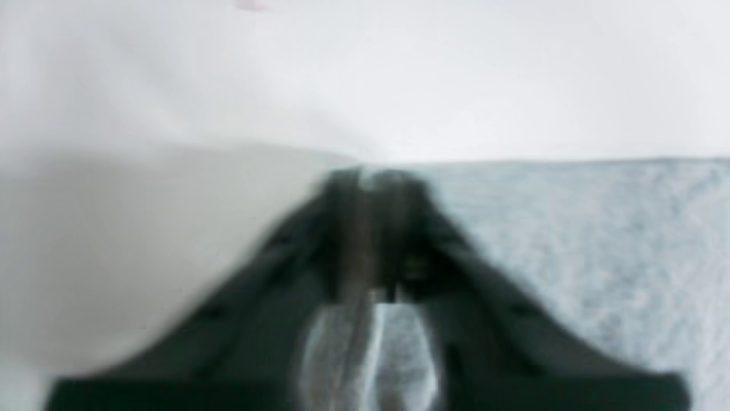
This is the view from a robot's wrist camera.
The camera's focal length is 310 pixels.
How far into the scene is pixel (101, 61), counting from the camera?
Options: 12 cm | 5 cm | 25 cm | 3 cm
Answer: 12 cm
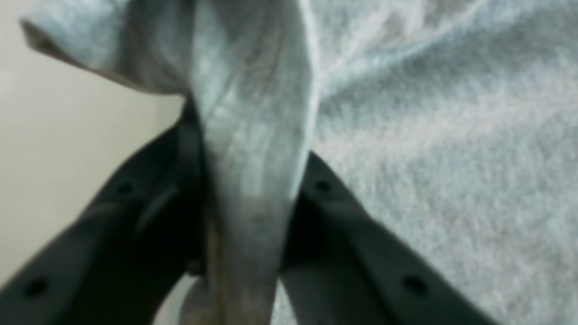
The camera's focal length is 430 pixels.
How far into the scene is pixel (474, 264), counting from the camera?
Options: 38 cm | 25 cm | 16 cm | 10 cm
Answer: 16 cm
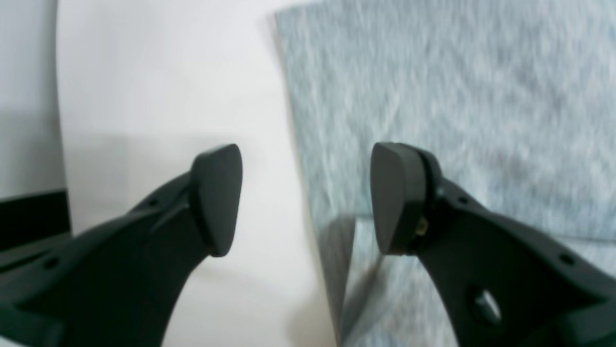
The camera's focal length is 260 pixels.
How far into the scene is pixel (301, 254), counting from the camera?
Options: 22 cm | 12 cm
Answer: 22 cm
